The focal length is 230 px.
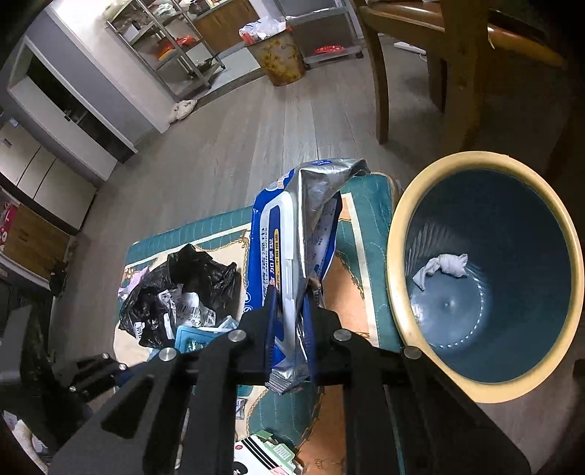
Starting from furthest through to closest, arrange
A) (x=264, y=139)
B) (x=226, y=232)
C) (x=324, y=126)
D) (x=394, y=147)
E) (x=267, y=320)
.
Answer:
(x=264, y=139) > (x=324, y=126) > (x=394, y=147) > (x=226, y=232) > (x=267, y=320)

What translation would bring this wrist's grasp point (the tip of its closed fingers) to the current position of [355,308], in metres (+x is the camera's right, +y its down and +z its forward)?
(0.061, 0.030, 0.073)

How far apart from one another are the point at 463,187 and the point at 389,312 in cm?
17.7

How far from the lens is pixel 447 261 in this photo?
1.137 ft

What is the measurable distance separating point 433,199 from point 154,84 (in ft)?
6.969

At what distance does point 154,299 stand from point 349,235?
0.211 metres

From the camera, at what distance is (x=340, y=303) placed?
0.210m

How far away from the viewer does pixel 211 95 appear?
1406 mm

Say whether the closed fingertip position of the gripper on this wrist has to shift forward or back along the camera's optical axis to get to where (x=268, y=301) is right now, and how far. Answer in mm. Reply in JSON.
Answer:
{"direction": "back", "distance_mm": 26}

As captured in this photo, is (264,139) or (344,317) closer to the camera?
(344,317)

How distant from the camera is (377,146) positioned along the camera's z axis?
56.9 cm

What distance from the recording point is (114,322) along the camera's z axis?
722mm

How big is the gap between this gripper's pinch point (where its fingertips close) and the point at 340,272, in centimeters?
10.7

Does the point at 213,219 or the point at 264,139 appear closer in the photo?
the point at 213,219

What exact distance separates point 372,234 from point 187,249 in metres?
0.199

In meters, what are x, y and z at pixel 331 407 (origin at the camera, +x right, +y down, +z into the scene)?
(0.040, 0.160, 0.168)

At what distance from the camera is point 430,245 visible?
328 millimetres

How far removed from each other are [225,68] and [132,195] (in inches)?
64.84

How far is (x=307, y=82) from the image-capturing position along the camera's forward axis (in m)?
0.902

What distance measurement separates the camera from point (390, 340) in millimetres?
175

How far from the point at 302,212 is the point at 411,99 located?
81.2 centimetres

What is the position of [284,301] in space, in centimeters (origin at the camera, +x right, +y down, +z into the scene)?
(-0.3, 3.2, 11.3)

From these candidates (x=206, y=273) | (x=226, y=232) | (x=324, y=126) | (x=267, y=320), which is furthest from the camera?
(x=324, y=126)

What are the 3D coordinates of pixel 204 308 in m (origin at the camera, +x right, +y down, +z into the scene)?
(-0.085, 0.069, 0.206)

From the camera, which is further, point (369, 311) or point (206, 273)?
point (206, 273)

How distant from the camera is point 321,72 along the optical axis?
912mm

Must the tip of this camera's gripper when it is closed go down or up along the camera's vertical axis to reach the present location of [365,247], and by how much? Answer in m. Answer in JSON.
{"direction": "up", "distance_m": 0.028}
